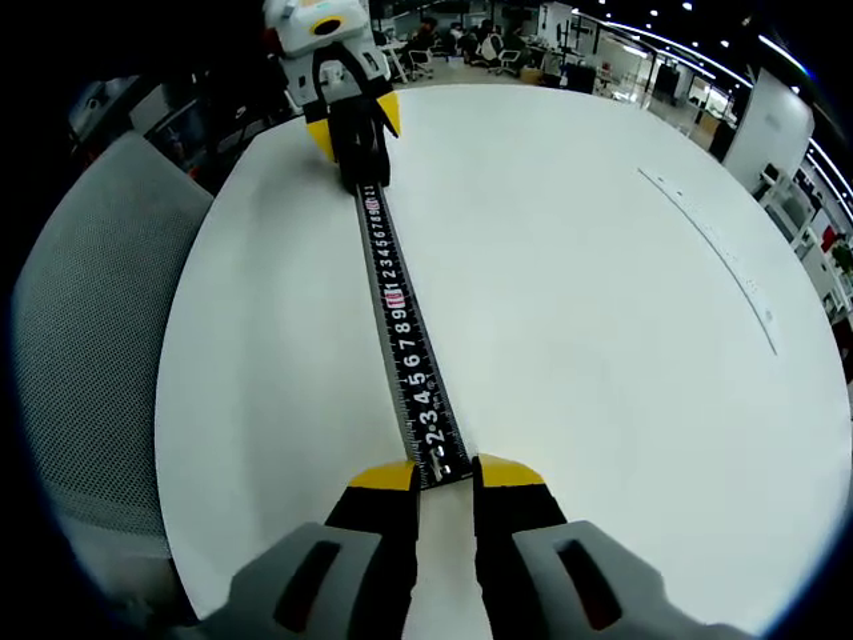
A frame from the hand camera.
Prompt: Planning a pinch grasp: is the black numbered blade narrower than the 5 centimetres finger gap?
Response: Yes

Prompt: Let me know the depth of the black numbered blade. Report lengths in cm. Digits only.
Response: 12.8

